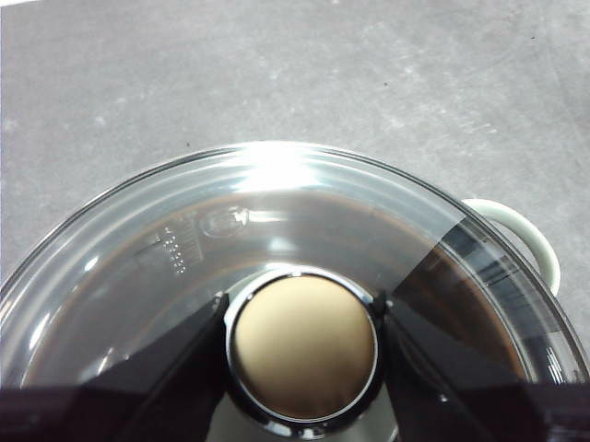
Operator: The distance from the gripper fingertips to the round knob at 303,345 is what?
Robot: Around 1.0 inches.
